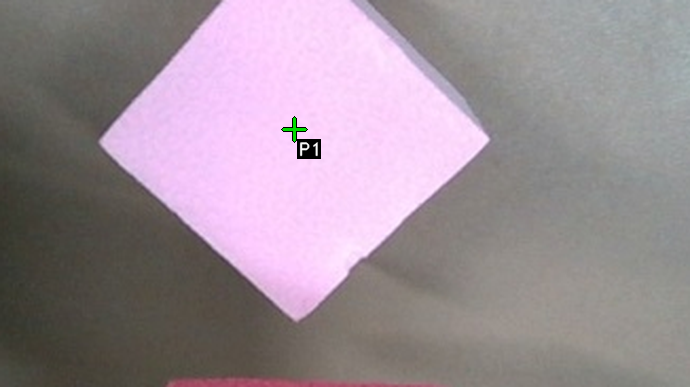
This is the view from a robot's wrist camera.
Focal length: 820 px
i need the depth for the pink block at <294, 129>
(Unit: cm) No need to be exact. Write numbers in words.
Seventeen centimetres
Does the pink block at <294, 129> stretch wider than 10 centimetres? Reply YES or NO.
NO
